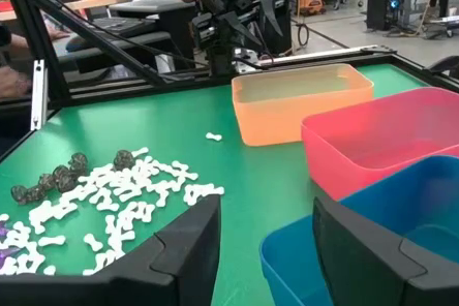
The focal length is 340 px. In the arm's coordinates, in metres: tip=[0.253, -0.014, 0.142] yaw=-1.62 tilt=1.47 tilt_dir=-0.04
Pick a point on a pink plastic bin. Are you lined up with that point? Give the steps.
Pink plastic bin: pixel (415, 134)
Going straight down, the gripper lands: below the picture
Gap right in the picture ≈ 0.197 m
Gap up in the picture ≈ 0.291 m
Picture right, in the arm's axes = (cos(yaw), sin(yaw)) = (cos(-1.62), sin(-1.62)) = (-0.049, -0.999)
Picture up, in the arm's axes = (-sin(yaw), cos(yaw)) = (0.999, -0.049)
Move = gap right × picture right + gap up × picture up = 0.197 × (-0.049, -0.999) + 0.291 × (0.999, -0.049) = (0.281, -0.211) m
Target = tip + move = (0.253, -0.014) + (0.281, -0.211) = (0.534, -0.225) m
Length of the move = √(0.281² + (-0.211)²) = 0.351 m
Lined up (within 0.02 m)? 0.351 ≥ 0.02, so no
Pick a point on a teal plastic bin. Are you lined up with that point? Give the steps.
Teal plastic bin: pixel (439, 235)
Going straight down, the gripper lands: below the picture
Gap right in the picture ≈ 0.148 m
Gap up in the picture ≈ 0.135 m
Picture right, in the arm's axes = (cos(yaw), sin(yaw)) = (cos(-1.62), sin(-1.62)) = (-0.049, -0.999)
Picture up, in the arm's axes = (-sin(yaw), cos(yaw)) = (0.999, -0.049)
Move = gap right × picture right + gap up × picture up = 0.148 × (-0.049, -0.999) + 0.135 × (0.999, -0.049) = (0.128, -0.154) m
Target = tip + move = (0.253, -0.014) + (0.128, -0.154) = (0.381, -0.168) m
Length of the move = √(0.128² + (-0.154)²) = 0.200 m
Lined up (within 0.02 m)? 0.200 ≥ 0.02, so no
